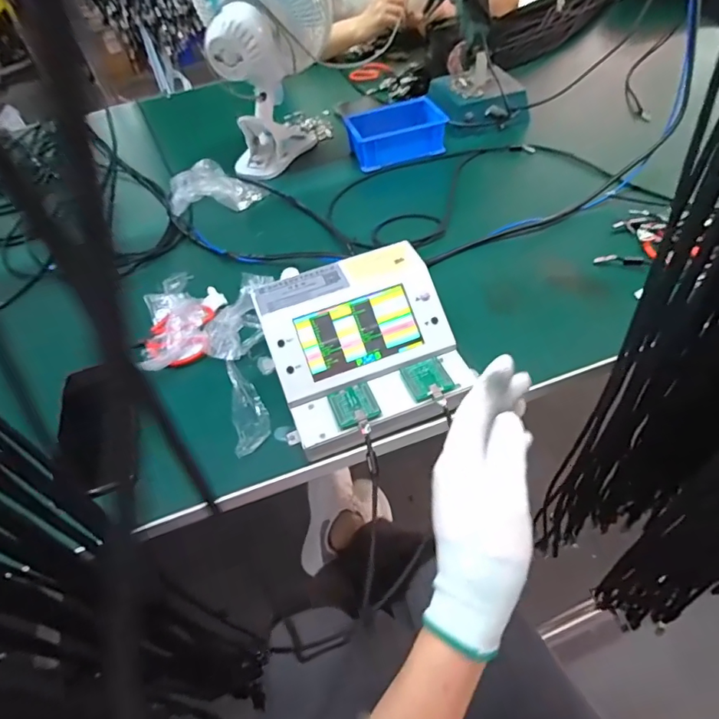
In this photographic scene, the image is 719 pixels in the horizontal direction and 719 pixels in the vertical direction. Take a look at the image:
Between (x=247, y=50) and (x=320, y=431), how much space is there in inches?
21.70

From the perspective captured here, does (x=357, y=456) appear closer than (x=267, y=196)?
Yes

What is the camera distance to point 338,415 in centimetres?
43.5

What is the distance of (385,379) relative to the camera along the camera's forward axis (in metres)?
0.458

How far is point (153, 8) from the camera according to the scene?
1363 millimetres

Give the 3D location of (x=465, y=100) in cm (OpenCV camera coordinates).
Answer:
(16.8, -40.9, 77.4)

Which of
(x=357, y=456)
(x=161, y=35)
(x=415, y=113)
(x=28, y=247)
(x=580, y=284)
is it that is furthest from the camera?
(x=161, y=35)

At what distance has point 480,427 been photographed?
309 mm

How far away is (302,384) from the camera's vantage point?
0.449 meters

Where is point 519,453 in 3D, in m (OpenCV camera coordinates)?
(0.095, 0.056, 0.292)

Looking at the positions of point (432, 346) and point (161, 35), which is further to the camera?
point (161, 35)

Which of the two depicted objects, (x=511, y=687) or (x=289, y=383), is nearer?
(x=289, y=383)

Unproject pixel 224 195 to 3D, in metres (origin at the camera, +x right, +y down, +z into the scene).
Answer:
(-0.202, -0.245, 0.730)

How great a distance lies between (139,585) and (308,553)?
0.725 metres

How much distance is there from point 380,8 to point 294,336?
0.848 m

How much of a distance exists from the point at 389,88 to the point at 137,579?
0.898 metres

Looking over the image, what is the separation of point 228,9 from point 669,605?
90.2 centimetres

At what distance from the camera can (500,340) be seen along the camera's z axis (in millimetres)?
516

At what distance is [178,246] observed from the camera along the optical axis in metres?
0.679

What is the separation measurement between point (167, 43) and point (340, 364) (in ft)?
4.858

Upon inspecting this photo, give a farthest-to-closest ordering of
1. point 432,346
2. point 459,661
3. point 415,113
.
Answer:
point 415,113 → point 432,346 → point 459,661

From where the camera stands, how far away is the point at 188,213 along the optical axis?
724 millimetres

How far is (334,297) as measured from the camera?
18.42 inches
